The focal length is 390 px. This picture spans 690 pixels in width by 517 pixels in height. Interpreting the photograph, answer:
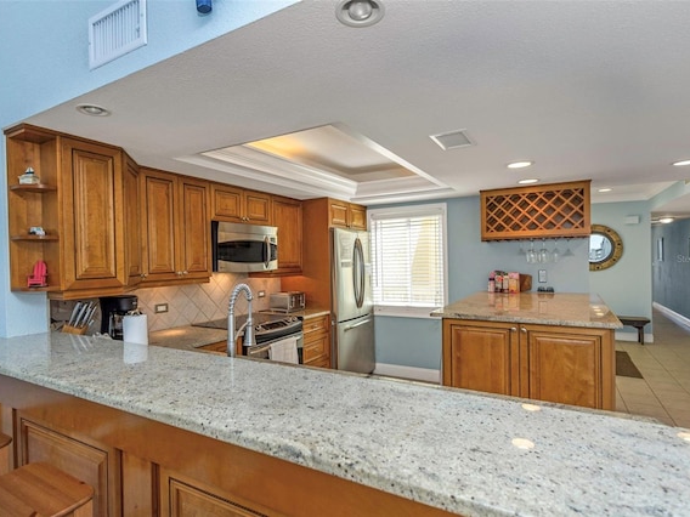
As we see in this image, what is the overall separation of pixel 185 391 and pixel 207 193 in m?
2.32

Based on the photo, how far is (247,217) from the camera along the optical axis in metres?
3.59

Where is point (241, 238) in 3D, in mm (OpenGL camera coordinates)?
(-910, 176, -3406)

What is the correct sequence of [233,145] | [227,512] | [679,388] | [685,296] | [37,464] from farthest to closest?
[685,296]
[679,388]
[233,145]
[37,464]
[227,512]

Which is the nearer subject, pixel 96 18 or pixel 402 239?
pixel 96 18

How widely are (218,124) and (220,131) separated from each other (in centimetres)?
11

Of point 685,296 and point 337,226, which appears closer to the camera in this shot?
point 337,226

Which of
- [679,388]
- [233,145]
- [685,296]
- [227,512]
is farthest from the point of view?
[685,296]

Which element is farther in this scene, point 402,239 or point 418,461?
point 402,239

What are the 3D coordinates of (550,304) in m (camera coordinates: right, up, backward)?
(1.73, -0.38, -3.37)

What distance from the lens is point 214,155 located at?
269cm

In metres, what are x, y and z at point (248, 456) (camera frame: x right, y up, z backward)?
(-0.25, -0.52, -1.02)

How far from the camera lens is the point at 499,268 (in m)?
4.36

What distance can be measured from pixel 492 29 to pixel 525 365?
92.6 inches

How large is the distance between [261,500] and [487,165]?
2.66m

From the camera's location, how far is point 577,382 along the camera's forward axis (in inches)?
106

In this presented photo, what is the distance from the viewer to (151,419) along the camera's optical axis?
112 centimetres

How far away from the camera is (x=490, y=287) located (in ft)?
13.9

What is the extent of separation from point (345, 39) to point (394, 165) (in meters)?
3.05

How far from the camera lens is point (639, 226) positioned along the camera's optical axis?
21.3 feet

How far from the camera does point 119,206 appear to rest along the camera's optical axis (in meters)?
2.25

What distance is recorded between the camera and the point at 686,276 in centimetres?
780

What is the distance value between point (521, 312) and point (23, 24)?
344 cm
